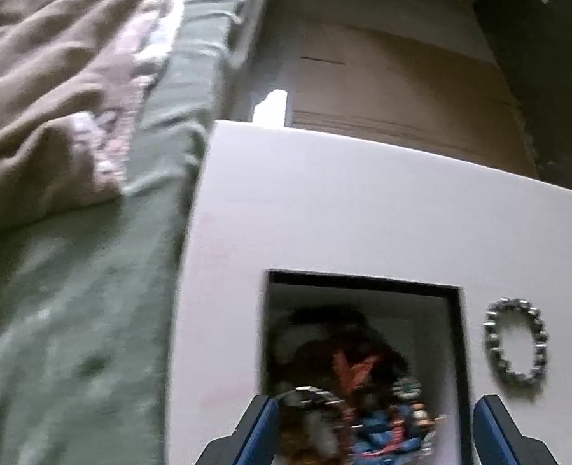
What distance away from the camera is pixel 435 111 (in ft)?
3.316

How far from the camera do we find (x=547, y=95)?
922 millimetres

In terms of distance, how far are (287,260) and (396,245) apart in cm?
7.9

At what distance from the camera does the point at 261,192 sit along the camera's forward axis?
10.95 inches

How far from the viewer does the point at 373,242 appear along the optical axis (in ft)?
0.882

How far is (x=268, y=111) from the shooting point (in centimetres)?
93.6

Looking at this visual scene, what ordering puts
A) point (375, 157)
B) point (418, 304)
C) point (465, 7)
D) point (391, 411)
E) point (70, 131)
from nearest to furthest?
point (391, 411) < point (418, 304) < point (70, 131) < point (375, 157) < point (465, 7)

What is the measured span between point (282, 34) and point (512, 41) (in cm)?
78.8

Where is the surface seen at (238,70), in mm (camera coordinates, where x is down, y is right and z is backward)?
(-233, -76, -531)

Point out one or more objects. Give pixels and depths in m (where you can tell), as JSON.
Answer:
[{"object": "black jewelry box", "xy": [460, 361], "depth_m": 0.180}, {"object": "grey bead bracelet", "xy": [518, 351]}, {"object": "white table", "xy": [371, 214], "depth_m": 0.279}, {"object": "silver hoop", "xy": [311, 437]}, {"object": "green sheet", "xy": [21, 342]}]

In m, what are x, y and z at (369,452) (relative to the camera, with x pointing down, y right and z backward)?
(0.111, 0.039, -0.172)

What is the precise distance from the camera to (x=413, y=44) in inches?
45.98

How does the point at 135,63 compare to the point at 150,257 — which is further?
the point at 135,63

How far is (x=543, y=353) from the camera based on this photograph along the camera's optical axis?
236 mm

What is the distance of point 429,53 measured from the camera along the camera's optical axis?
3.791ft

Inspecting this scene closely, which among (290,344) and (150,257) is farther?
(150,257)

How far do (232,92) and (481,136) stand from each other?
77.3 centimetres

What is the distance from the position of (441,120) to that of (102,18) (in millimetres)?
914
